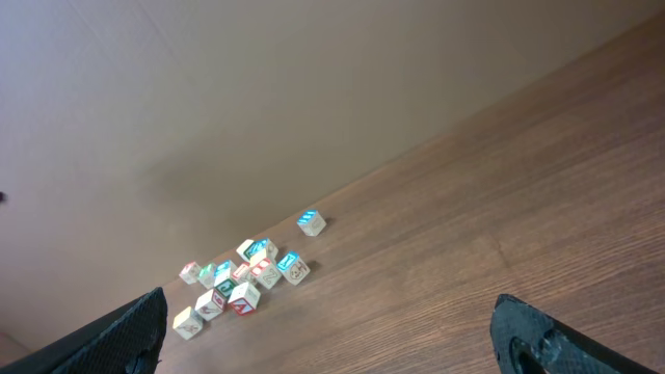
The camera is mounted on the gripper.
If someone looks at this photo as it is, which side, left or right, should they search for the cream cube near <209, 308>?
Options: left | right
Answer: left
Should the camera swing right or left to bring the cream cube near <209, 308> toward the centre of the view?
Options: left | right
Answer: left
